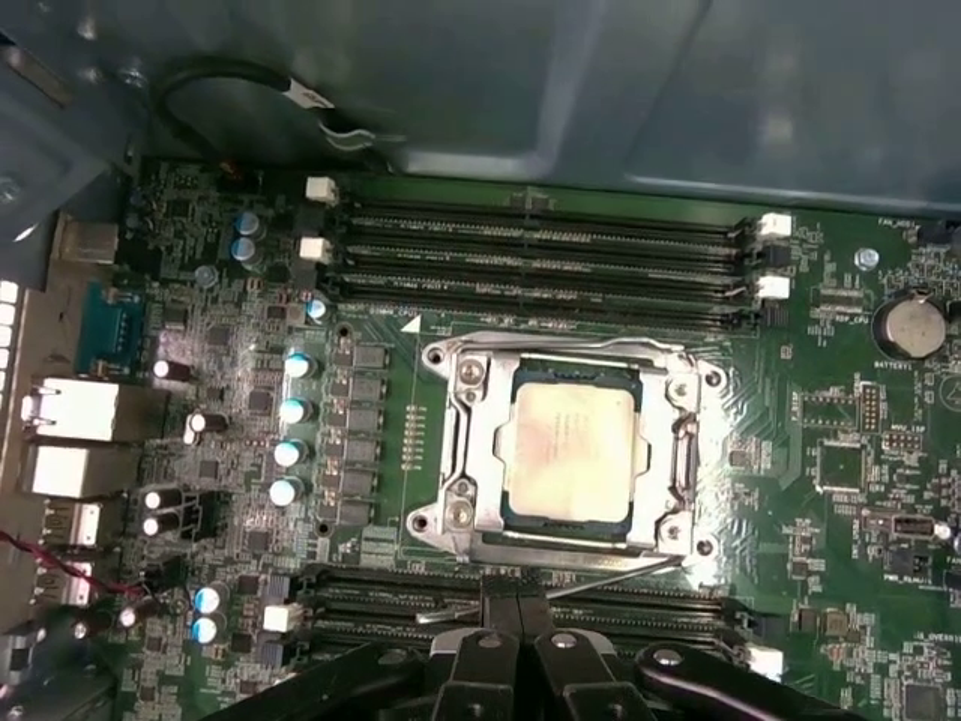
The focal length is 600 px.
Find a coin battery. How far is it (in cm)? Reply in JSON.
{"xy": [909, 322], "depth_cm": 19.8}
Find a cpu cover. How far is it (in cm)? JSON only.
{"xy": [458, 436], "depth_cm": 19.5}
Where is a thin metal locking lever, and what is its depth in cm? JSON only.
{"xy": [617, 577], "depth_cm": 19.3}
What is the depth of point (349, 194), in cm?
19.7
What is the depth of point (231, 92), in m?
0.164
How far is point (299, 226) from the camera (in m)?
0.194
